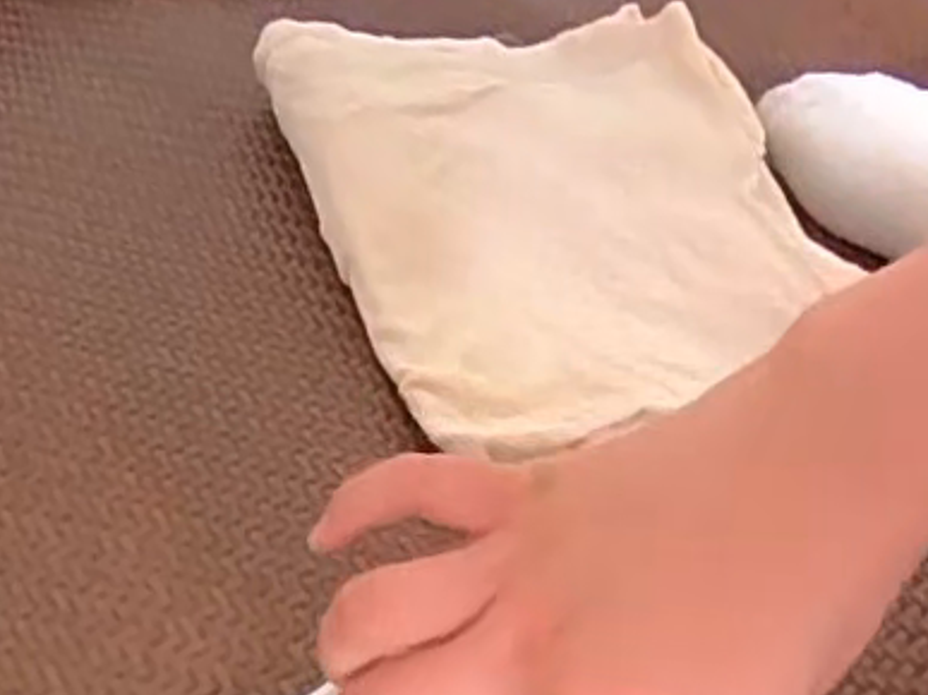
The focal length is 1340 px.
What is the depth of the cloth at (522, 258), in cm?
49.2
